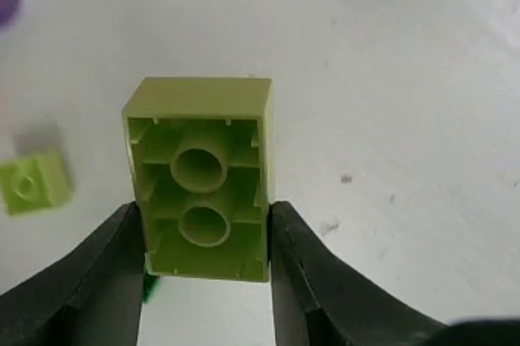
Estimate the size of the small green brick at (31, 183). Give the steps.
Physical size ≈ 3.7 cm
Edge pixels: (0, 192), (66, 175)
Size in pixels = √((66 − 0)² + (192 − 175)²) = 68 px
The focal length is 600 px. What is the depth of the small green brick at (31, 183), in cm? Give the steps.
Depth = focal length × physical size ÷ size in pixels = 600 × 3.7 ÷ 68 = 32.6 cm
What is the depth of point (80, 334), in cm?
8.1
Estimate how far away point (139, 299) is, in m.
0.13
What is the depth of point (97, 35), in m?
0.32
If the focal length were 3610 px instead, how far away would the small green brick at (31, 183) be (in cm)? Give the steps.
Depth = focal length × physical size ÷ size in pixels = 3610 × 3.7 ÷ 68 = 196.4 cm
